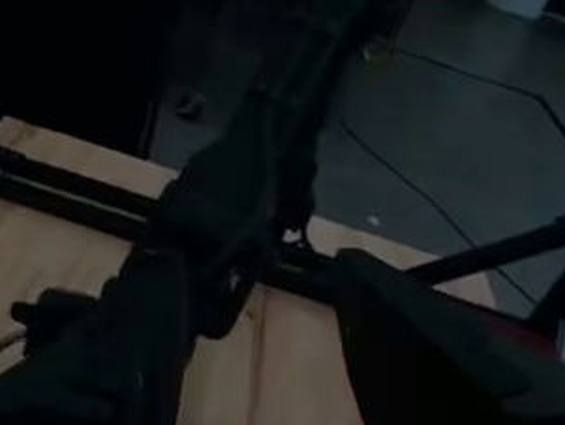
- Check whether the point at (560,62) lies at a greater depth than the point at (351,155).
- yep
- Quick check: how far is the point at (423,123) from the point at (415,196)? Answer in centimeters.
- 88cm
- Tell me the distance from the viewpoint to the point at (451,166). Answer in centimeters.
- 331cm
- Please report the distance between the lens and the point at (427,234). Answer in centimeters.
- 269cm
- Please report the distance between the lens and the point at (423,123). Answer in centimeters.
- 367cm
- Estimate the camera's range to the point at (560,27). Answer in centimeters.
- 618cm
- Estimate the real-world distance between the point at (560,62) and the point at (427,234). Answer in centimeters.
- 346cm
